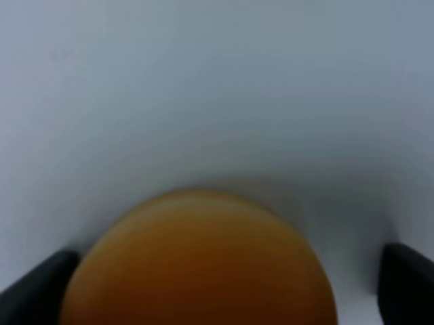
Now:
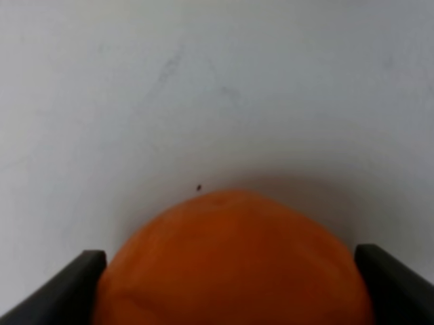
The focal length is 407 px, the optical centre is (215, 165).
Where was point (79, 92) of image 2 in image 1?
out of view
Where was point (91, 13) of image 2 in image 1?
out of view
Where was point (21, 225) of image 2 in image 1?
out of view
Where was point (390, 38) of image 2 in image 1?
out of view
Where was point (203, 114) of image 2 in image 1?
out of view
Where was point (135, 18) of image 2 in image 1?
out of view
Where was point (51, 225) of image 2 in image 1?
out of view
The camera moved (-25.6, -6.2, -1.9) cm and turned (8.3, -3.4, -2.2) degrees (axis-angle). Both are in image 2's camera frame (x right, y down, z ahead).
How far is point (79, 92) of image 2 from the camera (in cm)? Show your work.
In image 1: out of view, so can't triangulate
Depth: about 13.2 cm
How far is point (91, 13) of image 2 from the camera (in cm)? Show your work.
In image 1: out of view, so can't triangulate
Depth: about 12.8 cm
